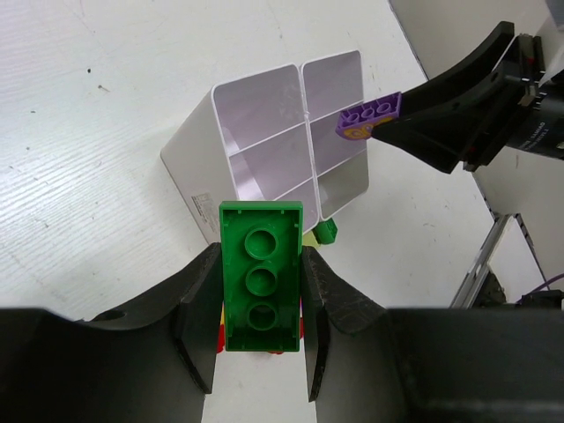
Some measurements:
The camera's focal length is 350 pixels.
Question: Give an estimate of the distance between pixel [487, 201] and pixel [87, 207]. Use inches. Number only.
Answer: 34.5

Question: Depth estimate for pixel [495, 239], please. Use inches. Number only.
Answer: 29.4

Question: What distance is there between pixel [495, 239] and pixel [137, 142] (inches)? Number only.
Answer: 29.5

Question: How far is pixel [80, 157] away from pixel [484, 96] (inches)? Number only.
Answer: 13.3

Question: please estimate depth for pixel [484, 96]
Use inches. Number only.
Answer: 9.9

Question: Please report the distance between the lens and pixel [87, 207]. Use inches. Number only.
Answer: 12.1

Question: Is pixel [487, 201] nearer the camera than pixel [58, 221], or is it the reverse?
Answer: pixel [58, 221]

